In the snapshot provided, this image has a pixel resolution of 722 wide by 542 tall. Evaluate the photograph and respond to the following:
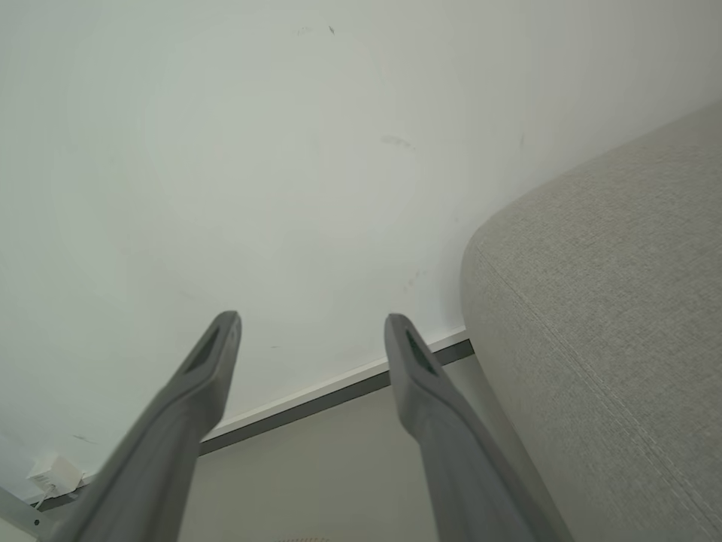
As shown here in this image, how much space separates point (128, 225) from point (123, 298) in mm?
144

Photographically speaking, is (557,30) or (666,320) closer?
(666,320)

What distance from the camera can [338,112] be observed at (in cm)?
51.9

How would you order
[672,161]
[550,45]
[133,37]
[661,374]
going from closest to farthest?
[661,374], [672,161], [133,37], [550,45]

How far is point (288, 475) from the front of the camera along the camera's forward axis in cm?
67.4

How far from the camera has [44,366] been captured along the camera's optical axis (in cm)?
65.7

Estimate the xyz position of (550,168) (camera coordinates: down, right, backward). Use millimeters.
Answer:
(-151, 281, -588)

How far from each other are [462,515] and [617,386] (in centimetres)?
23.3

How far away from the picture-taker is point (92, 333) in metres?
0.634

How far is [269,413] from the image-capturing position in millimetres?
756

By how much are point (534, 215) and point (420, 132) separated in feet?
0.718

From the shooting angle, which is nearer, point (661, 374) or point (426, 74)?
point (661, 374)

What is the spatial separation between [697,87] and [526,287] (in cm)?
46.9

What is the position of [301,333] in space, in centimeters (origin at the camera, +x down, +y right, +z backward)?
(11.8, -11.4, -68.2)

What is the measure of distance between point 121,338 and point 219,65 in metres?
0.514

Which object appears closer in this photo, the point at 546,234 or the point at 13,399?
the point at 546,234

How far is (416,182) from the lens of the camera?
57.6 cm

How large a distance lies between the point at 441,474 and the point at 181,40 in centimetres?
57.0

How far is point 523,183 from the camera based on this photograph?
59.3cm

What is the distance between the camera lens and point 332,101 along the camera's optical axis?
513 millimetres

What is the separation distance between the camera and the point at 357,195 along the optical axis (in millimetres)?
575

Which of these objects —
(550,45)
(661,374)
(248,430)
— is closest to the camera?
(661,374)

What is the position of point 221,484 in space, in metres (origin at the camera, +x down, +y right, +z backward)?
(0.458, -0.299, -0.717)
